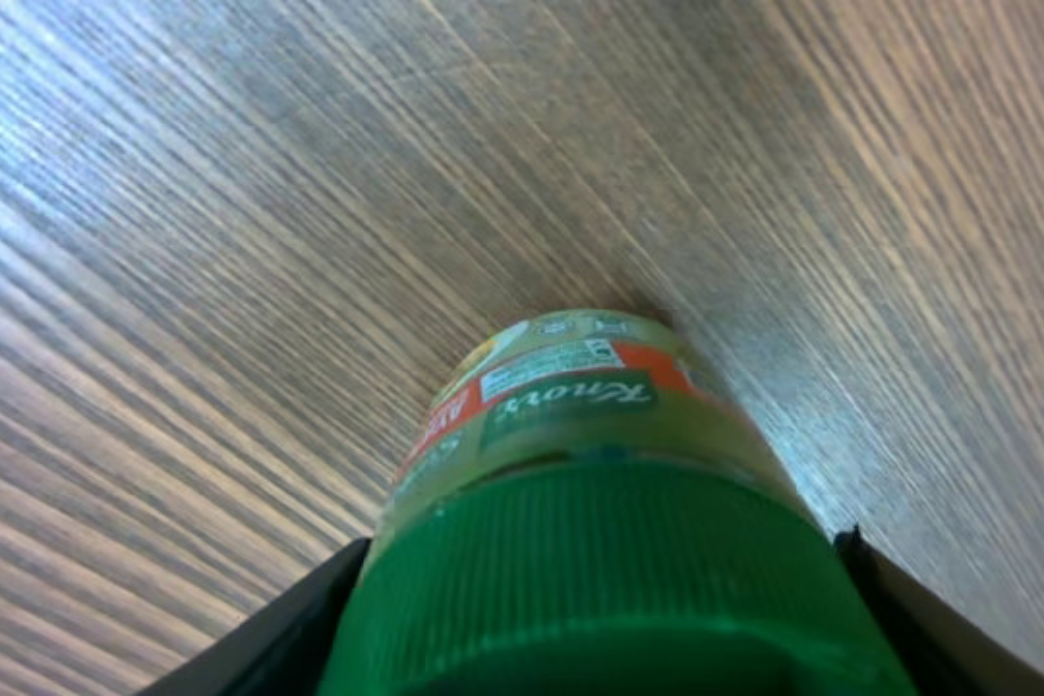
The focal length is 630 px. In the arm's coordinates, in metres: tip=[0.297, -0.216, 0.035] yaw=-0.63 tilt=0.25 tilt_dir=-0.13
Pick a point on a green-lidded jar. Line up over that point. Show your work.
Green-lidded jar: at (600, 559)
Where the gripper would land: (561, 431)
Offset right in the picture: about -0.006 m (measured parallel to the ground, though from here the point appears right of the landing spot)
Offset up in the picture: about 0.024 m (measured parallel to the ground, though from here the point appears below the landing spot)
Picture right, in the arm's axes = (cos(yaw), sin(yaw)) = (cos(-0.63), sin(-0.63)) = (0.808, -0.589)
Picture up, in the arm's axes = (-sin(yaw), cos(yaw)) = (0.589, 0.808)
Move = offset right * picture right + offset up * picture up = -0.006 * (0.808, -0.589) + 0.024 * (0.589, 0.808) = (0.009, 0.023) m
Goal = tip + move = (0.297, -0.216) + (0.009, 0.023) = (0.306, -0.193) m
Length of the move = sqrt(0.009^2 + 0.023^2) = 0.025 m
Lined up before the move (within 0.02 m)? 0.025 >= 0.02, so no
